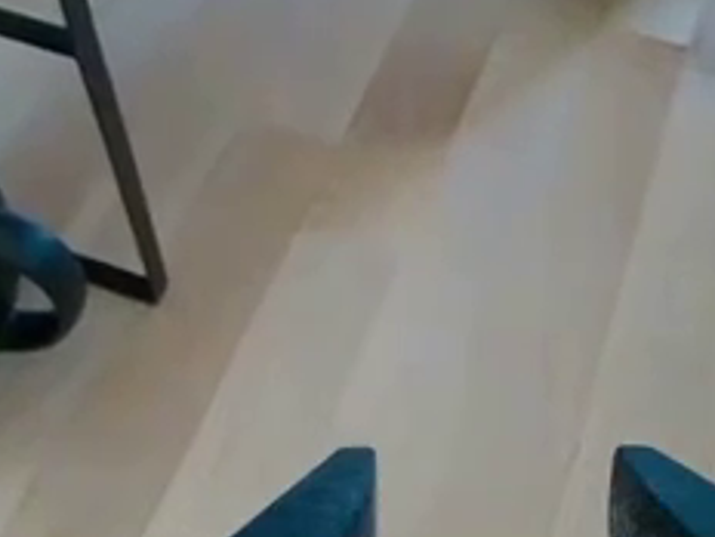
From the look of it, point (x=433, y=97) is 481mm from the camera.
From the look of it, point (x=476, y=467) is 375mm from the camera.
From the look of it, point (x=698, y=356) is 404mm from the camera.
From the look of it, point (x=460, y=384) is 396mm from the camera.
From the look of it, point (x=392, y=16) is 510mm from the camera.
From the look of it, point (x=667, y=319) is 414mm from the camera.
Point (x=522, y=260) is at a depth of 429mm.
